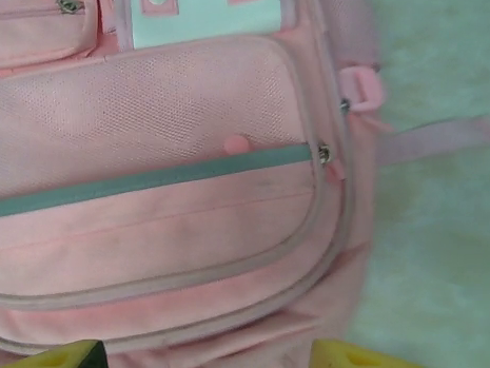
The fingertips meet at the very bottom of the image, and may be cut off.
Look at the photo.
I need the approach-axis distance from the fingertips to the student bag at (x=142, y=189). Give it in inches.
5.3 in
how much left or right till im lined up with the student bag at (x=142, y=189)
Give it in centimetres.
3.3 cm left
